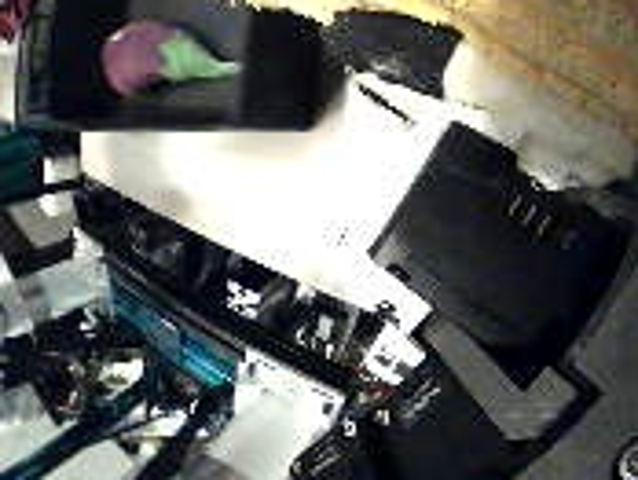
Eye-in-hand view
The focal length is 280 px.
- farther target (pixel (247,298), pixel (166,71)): pixel (247,298)
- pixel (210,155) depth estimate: 34.5 cm
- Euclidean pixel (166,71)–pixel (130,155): 22.9 cm
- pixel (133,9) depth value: 29.7 cm
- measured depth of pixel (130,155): 41.1 cm
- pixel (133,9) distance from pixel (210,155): 31.2 cm
